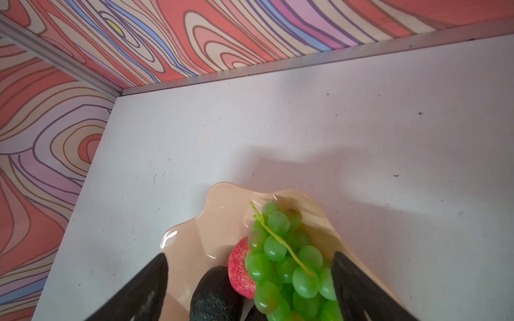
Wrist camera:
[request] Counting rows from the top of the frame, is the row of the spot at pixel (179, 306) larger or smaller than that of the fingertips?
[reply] Larger.
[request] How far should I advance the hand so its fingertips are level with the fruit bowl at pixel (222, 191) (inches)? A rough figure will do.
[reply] About 5 in.
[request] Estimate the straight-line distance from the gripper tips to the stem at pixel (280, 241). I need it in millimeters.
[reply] About 68 mm.
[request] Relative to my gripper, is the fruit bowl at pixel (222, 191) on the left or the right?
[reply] Left.
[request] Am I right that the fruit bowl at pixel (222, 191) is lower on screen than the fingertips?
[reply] No.
